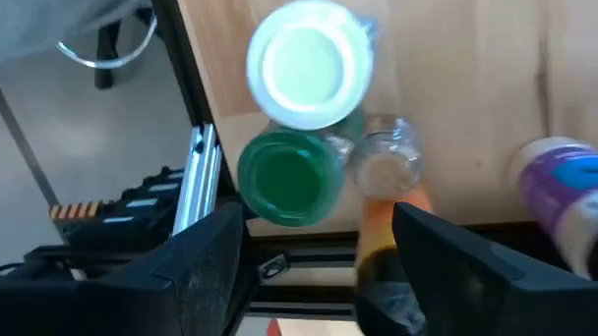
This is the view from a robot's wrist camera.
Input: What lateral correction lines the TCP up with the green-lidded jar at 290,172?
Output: My estimate is 10 millimeters left.
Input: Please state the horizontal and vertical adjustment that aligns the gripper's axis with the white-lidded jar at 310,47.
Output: It's 3 millimeters left and 54 millimeters up.
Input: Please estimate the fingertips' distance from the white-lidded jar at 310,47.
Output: 60 millimeters from the fingertips.
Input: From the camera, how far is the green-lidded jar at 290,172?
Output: Estimated at 132 millimeters.
